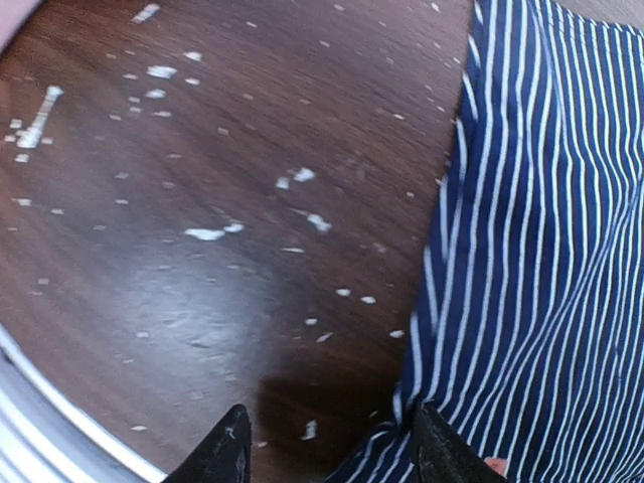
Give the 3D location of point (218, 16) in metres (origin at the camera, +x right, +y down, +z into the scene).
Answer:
(-0.043, -0.089, 0.112)

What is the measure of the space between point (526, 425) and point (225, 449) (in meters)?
0.11

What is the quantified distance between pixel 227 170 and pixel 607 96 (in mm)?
165

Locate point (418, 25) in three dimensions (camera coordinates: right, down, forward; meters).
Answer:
(0.035, -0.083, 0.111)

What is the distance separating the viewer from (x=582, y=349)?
102mm

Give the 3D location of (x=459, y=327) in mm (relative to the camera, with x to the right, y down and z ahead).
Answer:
(43, 29, 104)

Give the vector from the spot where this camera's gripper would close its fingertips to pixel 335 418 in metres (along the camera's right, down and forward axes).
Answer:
(0.001, 0.004, 0.010)

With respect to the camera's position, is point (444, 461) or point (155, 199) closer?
point (444, 461)

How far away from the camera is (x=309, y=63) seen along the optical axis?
0.11 m

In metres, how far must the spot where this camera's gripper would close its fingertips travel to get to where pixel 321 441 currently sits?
0.02

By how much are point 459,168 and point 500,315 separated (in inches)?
2.02

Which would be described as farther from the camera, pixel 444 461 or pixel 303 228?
pixel 303 228

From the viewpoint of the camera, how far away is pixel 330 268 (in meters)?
0.10

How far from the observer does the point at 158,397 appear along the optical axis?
10.2cm

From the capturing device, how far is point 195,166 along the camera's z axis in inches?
4.23

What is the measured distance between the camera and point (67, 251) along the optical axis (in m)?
0.10

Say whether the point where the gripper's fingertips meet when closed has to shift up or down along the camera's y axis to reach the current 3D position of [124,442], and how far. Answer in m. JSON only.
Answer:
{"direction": "down", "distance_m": 0.024}

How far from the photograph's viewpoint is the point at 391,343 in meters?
0.10

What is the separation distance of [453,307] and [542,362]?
4.4 centimetres

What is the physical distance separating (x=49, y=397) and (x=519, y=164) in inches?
8.25

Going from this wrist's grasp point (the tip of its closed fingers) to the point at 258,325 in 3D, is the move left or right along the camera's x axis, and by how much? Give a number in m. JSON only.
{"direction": "left", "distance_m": 0.023}

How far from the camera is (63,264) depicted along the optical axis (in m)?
0.10

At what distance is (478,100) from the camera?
0.11 m

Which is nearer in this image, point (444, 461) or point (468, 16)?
point (444, 461)

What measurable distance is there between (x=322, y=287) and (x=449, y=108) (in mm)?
76
